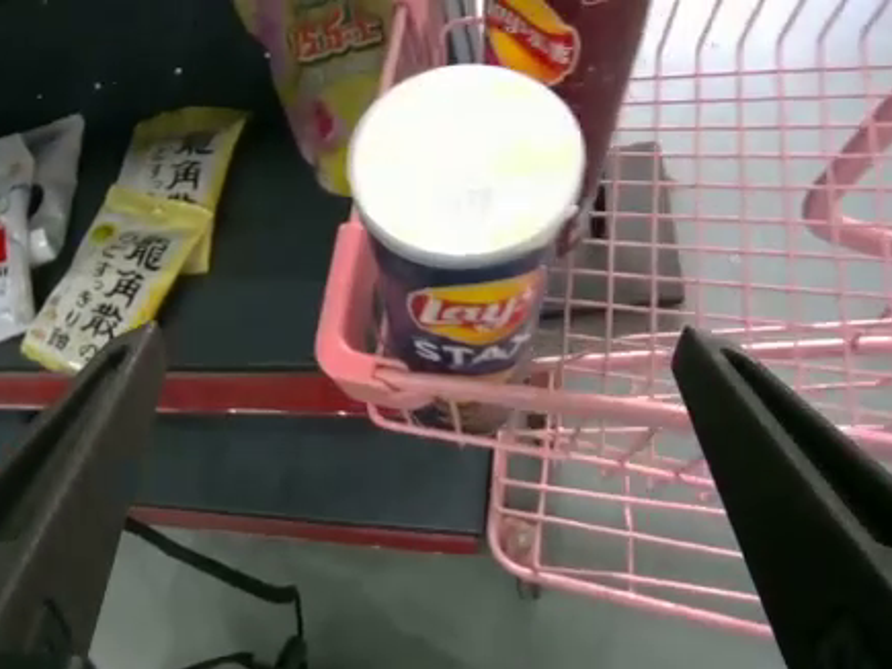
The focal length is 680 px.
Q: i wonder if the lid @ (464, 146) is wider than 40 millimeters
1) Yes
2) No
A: 1
